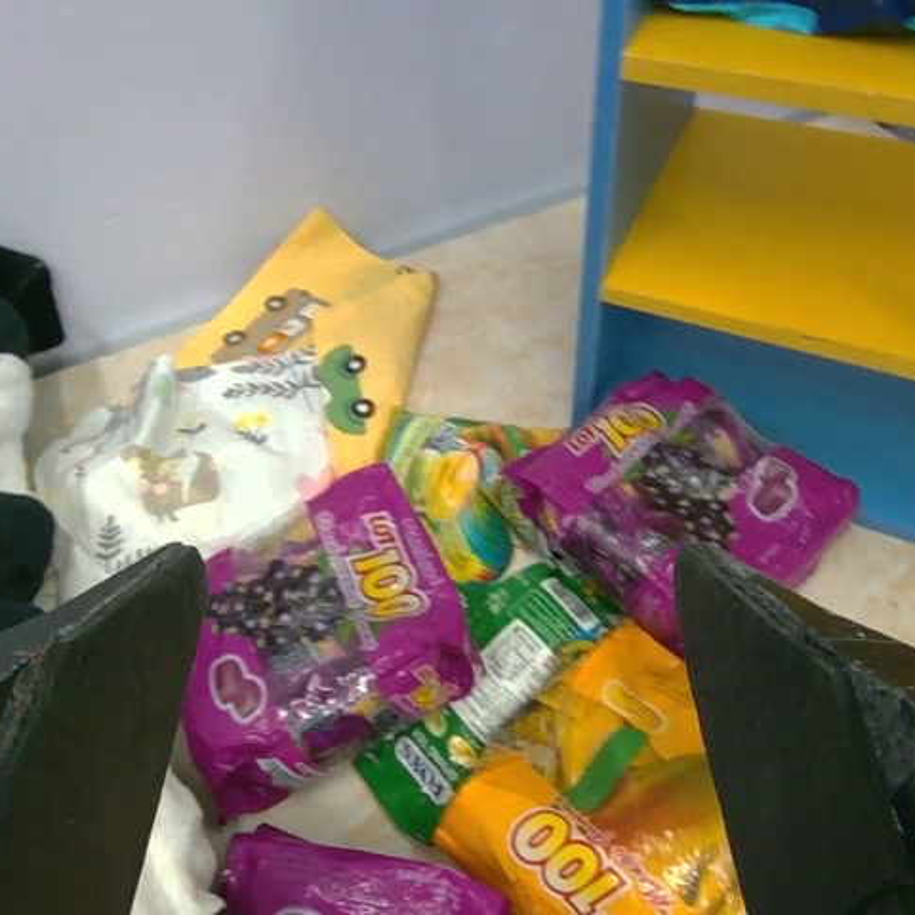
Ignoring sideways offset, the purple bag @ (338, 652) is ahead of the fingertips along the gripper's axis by 11.2 centimetres.
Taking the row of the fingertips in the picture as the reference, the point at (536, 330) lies above it.
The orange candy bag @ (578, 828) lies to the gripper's right.
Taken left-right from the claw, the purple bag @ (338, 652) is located 5.1 centimetres to the left.
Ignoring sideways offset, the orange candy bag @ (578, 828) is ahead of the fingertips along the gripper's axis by 2.6 centimetres.
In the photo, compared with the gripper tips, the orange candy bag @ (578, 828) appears lower.
